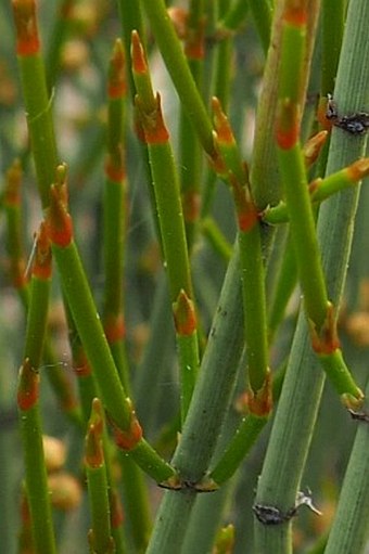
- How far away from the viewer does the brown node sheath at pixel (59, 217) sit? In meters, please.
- 0.158 m.
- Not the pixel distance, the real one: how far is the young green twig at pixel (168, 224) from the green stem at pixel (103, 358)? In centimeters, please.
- 1.3 cm.
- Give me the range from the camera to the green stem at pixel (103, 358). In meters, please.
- 0.162 m.
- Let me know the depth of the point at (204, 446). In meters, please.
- 0.170 m.
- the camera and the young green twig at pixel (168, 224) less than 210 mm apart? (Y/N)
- Y.
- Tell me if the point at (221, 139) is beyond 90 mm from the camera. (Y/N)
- Y.
